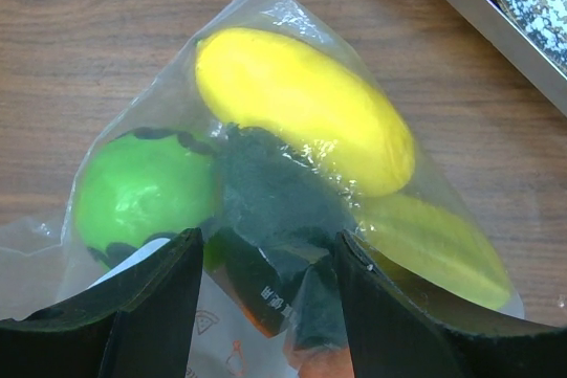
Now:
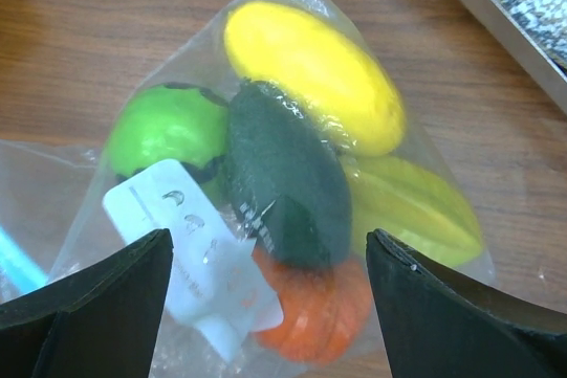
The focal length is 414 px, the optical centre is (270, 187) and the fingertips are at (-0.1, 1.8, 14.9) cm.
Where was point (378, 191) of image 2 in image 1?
[396, 243]
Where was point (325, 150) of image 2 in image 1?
[340, 204]
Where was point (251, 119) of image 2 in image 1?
[246, 174]
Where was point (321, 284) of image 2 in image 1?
[340, 357]
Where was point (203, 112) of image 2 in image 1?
[185, 167]
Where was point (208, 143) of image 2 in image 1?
[195, 204]
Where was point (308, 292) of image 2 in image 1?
[329, 368]
